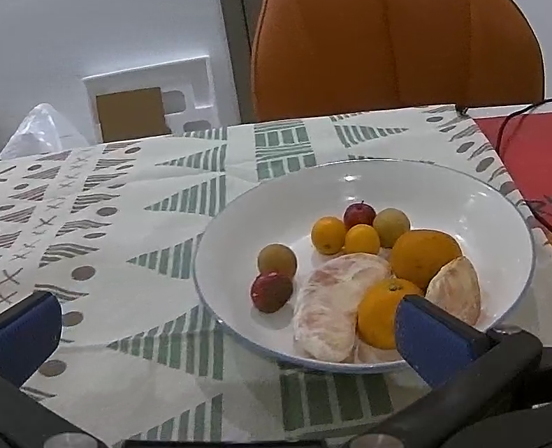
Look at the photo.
Say the depth of the surface at [216, 94]. Reply in plain English.
Somewhere near 1787mm.

Determine whether the surface at [344, 141] is located at a distance greater than 1000mm from the camera. Write 1 for yes and 0 for no.
0

Depth of the surface at [242, 51] minus depth of the surface at [355, 15]? Reply in plain English.
937mm more distance.

